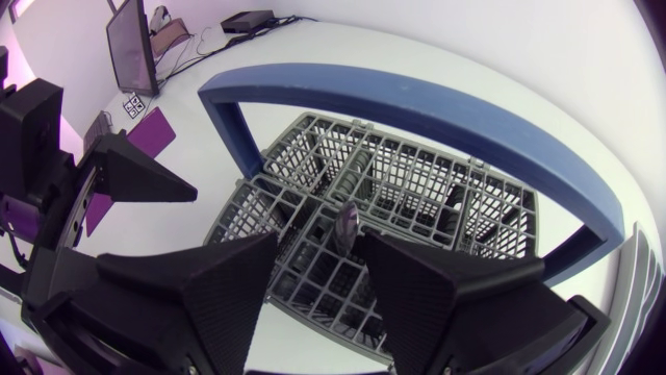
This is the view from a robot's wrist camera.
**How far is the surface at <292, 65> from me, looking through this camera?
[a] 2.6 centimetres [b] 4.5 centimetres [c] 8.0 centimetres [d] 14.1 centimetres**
[c]

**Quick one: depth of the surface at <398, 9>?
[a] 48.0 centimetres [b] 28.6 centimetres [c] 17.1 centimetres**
[a]

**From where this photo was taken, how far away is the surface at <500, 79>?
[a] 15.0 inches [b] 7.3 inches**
[a]

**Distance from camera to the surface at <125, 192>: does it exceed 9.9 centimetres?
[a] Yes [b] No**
[a]

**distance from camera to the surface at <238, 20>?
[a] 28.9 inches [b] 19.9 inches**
[a]

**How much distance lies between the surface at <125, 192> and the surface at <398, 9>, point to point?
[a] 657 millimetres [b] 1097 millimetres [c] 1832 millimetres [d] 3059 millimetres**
[a]

